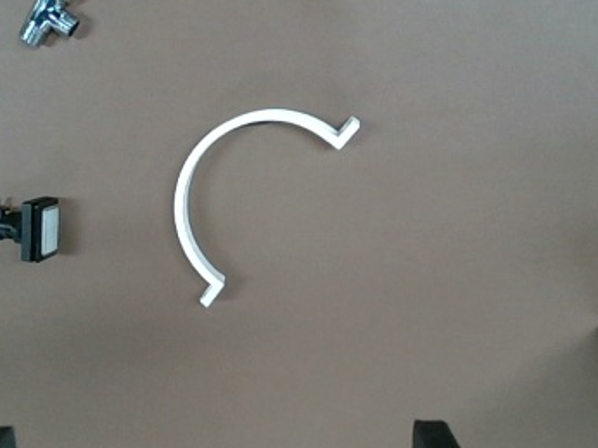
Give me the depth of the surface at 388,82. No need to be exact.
~0.54 m
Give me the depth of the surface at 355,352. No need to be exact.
~0.59 m
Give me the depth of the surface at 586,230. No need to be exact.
~0.57 m
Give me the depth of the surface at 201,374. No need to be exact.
~0.59 m
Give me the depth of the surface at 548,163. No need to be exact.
~0.56 m
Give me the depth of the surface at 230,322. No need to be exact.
~0.58 m
